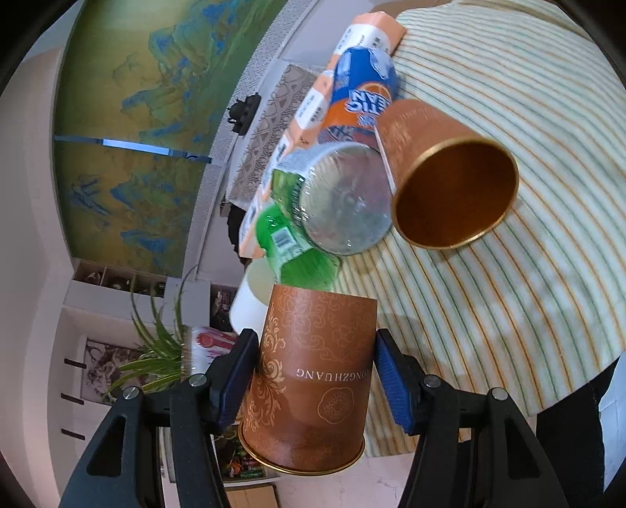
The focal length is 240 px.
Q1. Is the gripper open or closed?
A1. The gripper is partly open, with its jaws on either side of a brown cup.

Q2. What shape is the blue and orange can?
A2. It is cylindrical.

Q3. Looking at this photo, what's the depth of point [308, 259], in inches?
A3. 8.6 inches

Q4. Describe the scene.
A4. A black gripper is in a room with a striped cloth, brown cups, a blue and orange can, and clear and green plastic items. A potted plant with long green leaves and a large green and blue painting are in the background.

